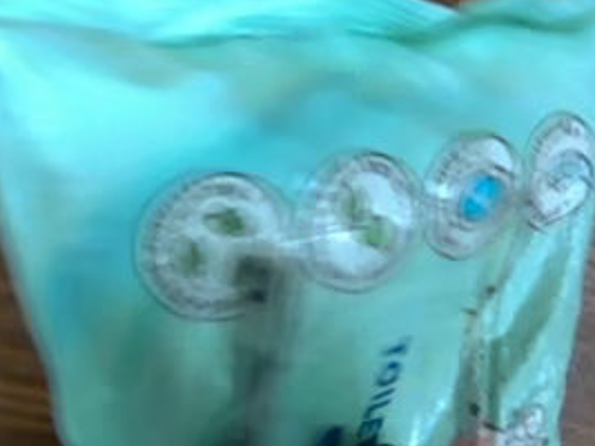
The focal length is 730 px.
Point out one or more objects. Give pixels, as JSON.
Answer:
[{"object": "pale green packet", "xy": [310, 262]}]

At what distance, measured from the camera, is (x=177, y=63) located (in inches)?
3.24

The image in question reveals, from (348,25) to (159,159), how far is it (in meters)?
0.031

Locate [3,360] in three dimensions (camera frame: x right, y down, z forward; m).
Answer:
(-0.039, 0.018, 0.093)

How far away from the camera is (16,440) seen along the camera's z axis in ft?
0.315

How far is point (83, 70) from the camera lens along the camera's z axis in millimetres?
79

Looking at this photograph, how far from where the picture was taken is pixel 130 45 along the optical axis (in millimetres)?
82

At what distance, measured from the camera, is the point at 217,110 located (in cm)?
8.1

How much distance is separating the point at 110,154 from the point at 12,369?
35 mm

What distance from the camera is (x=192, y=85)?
8.2 cm

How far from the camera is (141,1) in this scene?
0.084 meters

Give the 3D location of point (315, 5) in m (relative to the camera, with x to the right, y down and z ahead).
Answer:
(0.002, -0.027, 0.091)

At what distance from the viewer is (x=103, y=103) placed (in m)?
0.079

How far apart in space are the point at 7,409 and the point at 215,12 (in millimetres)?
59
